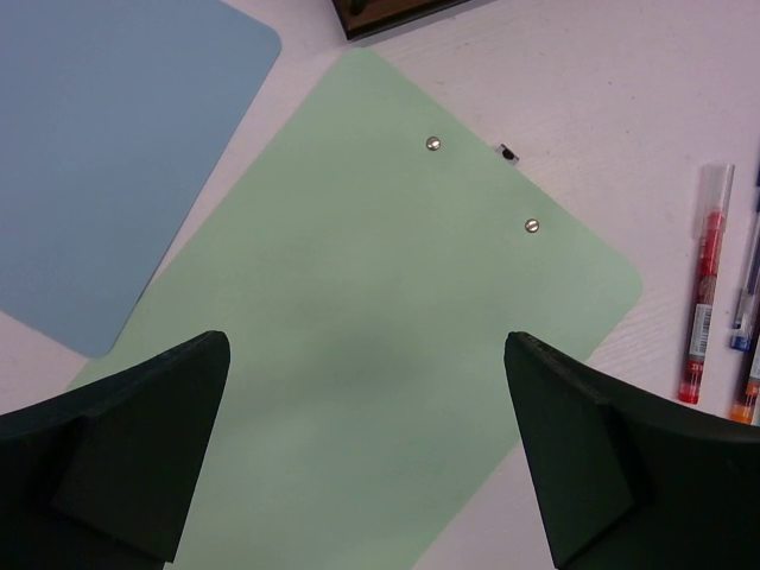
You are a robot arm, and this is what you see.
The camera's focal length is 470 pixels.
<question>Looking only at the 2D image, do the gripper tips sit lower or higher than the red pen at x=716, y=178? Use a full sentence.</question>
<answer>The gripper tips are lower in the 2D image.</answer>
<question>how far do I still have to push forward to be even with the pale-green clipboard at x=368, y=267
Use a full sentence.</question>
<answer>The fingertips would draw level with the pale-green clipboard at x=368, y=267 after a forward move of 0.098 metres.</answer>
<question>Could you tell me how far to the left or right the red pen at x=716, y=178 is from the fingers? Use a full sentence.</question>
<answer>The sideways correction needed to align the end effector with the red pen at x=716, y=178 is 0.206 metres right.</answer>
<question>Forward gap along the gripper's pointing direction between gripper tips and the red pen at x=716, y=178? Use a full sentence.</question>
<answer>Only counting the approach direction, the red pen at x=716, y=178 is forward of the fingertip plane by 0.144 metres.</answer>
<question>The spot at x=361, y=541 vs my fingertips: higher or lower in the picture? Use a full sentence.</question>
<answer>In the picture, the spot at x=361, y=541 appears lower than the fingertips.</answer>
